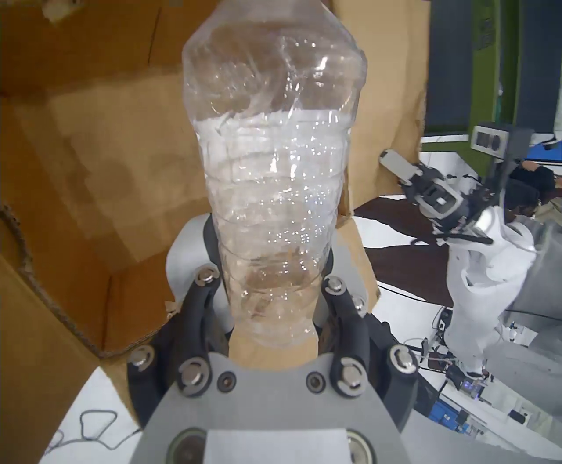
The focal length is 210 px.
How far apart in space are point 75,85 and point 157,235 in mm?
193

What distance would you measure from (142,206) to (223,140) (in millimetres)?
258

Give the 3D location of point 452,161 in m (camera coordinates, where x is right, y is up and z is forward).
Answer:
(2.052, 0.821, 2.288)

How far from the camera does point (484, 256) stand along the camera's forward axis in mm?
300

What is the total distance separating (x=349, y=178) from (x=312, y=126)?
21.5 centimetres

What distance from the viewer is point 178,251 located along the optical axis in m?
0.102

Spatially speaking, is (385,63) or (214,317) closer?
(214,317)

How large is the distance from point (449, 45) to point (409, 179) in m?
1.055

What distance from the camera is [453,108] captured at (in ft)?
2.761

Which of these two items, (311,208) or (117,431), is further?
(117,431)

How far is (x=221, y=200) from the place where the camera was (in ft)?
0.288

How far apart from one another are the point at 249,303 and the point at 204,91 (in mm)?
92

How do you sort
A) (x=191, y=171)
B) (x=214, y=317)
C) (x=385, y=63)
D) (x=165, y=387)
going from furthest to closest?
(x=191, y=171), (x=385, y=63), (x=214, y=317), (x=165, y=387)

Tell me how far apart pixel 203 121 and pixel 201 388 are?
0.086 metres

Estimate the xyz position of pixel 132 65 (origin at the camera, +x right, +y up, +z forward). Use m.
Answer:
(-0.155, 0.185, 0.216)

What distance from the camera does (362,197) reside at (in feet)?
0.954

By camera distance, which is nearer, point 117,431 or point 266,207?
point 266,207

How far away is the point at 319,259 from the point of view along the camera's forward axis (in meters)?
0.101

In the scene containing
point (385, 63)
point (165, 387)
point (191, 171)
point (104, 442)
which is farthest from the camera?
point (104, 442)

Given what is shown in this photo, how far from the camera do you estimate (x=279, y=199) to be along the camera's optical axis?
8.3 cm

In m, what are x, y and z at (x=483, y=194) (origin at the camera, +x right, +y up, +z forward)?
(0.293, 0.055, 0.275)

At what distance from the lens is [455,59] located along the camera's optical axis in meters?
0.794

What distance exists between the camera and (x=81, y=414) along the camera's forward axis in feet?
2.707
